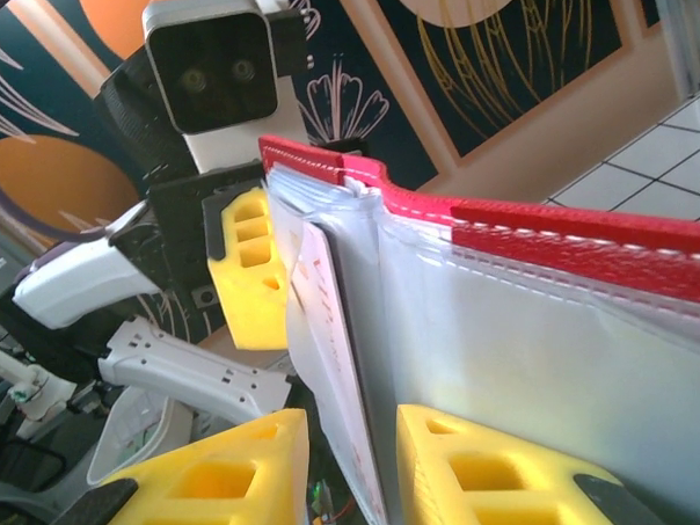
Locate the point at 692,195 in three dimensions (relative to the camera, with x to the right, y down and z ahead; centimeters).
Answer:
(43.0, -8.4, 57.7)

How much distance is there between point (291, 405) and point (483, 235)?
0.45m

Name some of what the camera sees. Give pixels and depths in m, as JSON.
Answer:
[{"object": "credit card", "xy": [333, 362], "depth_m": 0.104}]

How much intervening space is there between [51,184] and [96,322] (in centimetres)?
31.1

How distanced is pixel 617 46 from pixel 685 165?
23.7 centimetres

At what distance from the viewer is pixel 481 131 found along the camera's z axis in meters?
0.74

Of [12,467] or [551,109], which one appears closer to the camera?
[551,109]

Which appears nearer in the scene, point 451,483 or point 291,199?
point 451,483

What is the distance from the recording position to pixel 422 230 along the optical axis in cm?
7.2

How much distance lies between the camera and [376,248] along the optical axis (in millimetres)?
85

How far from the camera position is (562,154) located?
30.94 inches

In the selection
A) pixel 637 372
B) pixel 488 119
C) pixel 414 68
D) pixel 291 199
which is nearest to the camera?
pixel 637 372

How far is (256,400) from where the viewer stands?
1.538 feet

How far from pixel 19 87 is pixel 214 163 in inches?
22.11

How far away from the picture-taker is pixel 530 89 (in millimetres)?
729

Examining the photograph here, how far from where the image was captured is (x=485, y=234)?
0.06m

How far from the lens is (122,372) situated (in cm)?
44.8

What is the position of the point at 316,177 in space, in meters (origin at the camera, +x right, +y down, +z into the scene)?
(-0.008, -0.020, 0.107)
